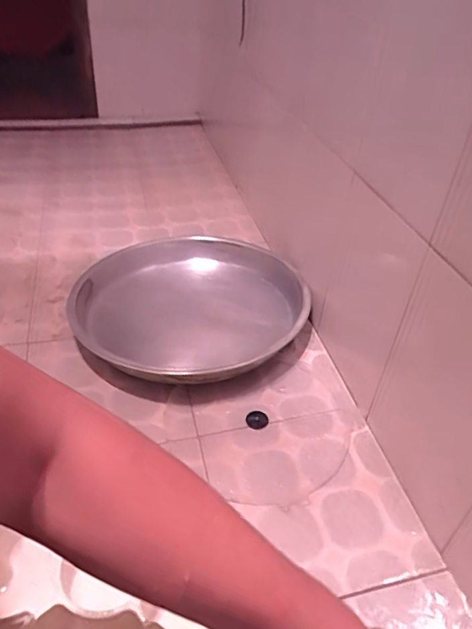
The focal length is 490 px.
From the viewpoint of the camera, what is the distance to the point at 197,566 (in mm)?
283

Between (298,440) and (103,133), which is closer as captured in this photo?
(298,440)

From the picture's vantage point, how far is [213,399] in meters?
0.761

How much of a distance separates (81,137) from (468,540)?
1.368 metres

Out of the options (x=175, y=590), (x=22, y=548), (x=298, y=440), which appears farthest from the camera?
(x=298, y=440)

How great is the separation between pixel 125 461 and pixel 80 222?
3.161 ft

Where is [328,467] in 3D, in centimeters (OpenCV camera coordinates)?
(12.4, 20.5, 66.1)

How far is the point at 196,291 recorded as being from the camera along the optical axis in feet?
3.160

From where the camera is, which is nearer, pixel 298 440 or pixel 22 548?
pixel 22 548

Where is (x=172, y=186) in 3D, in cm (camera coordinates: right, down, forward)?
(-17.4, -35.1, 135.1)

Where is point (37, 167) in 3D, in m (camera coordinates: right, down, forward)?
(-0.515, -0.381, 1.281)

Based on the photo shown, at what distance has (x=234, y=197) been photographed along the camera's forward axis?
1237 millimetres

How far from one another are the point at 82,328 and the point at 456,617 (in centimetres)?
62.7

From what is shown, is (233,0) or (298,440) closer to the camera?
(298,440)

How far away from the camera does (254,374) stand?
80.9cm

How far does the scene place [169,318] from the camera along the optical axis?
90.4 centimetres

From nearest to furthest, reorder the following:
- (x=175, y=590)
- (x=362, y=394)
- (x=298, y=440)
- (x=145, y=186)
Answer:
1. (x=175, y=590)
2. (x=298, y=440)
3. (x=362, y=394)
4. (x=145, y=186)

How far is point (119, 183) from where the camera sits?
130.2 cm

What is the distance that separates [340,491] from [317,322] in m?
0.339

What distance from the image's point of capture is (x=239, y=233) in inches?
44.34

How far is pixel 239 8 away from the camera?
1.181m

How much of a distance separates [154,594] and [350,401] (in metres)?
0.498

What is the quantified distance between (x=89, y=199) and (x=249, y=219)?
1.337ft
